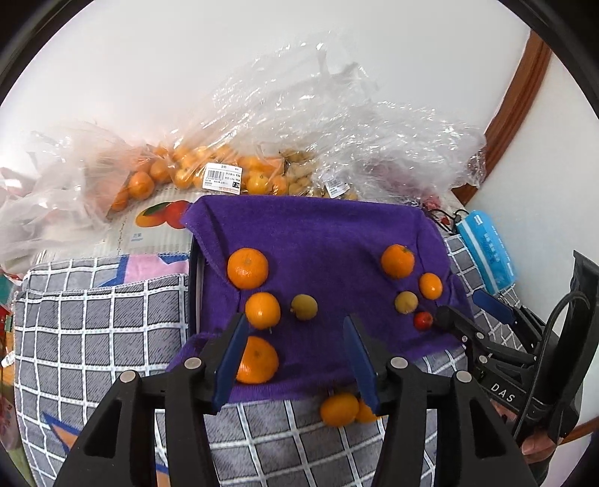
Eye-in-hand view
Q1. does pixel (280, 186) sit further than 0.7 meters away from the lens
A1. No.

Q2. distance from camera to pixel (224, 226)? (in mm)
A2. About 252 millimeters.

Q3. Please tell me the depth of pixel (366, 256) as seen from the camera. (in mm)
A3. About 285 millimeters.

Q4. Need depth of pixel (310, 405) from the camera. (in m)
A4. About 0.18 meters.

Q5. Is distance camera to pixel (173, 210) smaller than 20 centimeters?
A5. No.

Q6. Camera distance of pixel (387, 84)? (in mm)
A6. About 290 millimeters.

